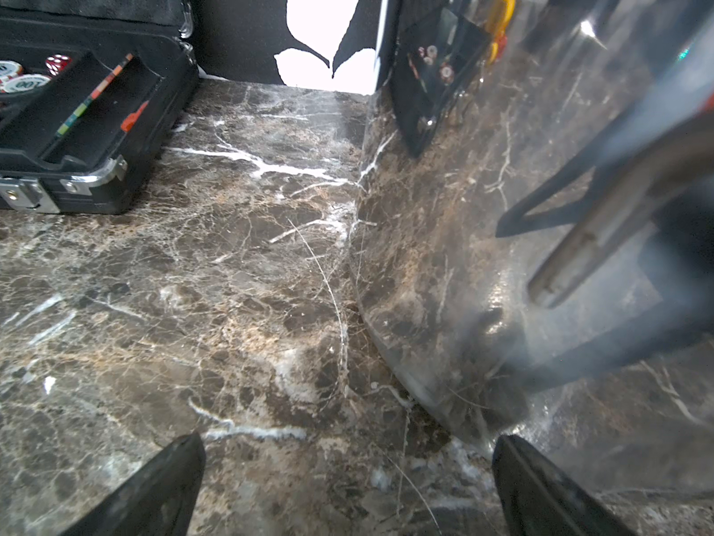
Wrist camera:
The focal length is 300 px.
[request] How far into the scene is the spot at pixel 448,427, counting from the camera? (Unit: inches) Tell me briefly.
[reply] Around 6.1 in.
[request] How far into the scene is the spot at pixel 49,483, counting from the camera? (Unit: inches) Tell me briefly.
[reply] Around 4.8 in.
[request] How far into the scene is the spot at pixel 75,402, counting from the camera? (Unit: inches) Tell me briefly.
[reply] Around 5.5 in.
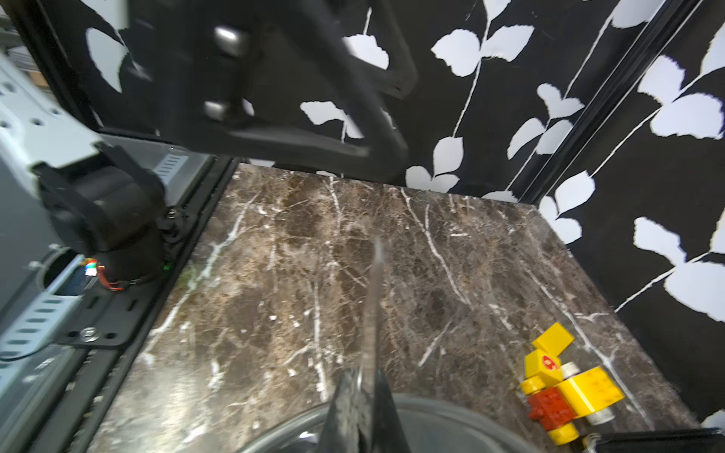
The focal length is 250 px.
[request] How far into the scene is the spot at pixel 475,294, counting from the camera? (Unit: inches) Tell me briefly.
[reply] Around 16.3 in.
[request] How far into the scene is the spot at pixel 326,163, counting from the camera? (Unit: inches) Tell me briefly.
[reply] Around 3.8 in.
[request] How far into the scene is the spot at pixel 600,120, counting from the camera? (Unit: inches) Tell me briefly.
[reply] Around 20.7 in.
